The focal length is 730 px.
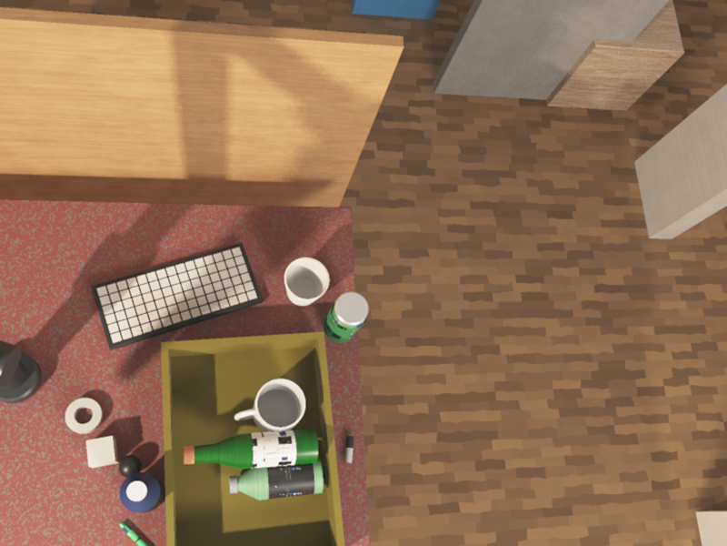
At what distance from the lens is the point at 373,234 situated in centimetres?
256.2

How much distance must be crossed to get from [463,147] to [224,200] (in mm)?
1288

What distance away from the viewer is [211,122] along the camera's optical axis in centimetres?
136.6

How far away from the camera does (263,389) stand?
51.80 inches

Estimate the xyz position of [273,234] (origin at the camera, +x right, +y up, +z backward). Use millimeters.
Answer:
(-185, 80, -1514)

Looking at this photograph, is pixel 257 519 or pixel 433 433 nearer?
pixel 257 519

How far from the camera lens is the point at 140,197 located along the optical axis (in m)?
1.66

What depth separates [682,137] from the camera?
2579 mm

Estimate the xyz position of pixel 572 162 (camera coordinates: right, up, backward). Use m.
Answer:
(0.804, 0.425, -2.817)

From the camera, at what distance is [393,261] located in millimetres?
2544

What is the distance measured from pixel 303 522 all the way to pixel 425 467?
105.6cm

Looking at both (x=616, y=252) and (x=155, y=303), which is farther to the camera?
(x=616, y=252)

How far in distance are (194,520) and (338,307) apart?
18.13 inches

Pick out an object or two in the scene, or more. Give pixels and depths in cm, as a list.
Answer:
- cube [102,451]: 127.9 cm
- jar [345,317]: 133.7 cm
- bottle [258,449]: 126.9 cm

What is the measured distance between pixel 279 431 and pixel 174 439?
204 millimetres

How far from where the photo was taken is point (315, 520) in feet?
4.43

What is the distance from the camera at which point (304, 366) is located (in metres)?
1.44

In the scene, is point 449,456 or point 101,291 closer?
point 101,291
